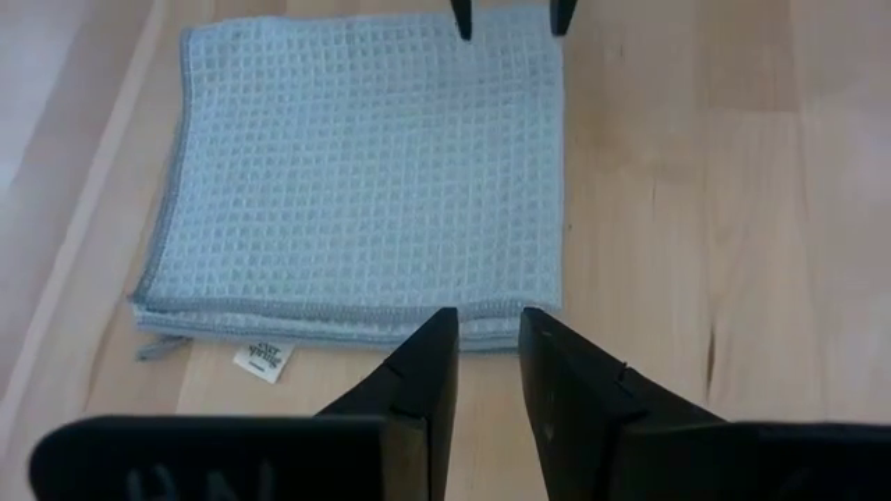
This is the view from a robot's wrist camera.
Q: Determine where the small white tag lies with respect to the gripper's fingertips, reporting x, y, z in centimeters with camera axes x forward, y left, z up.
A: (10.1, 9.9, -2.9)
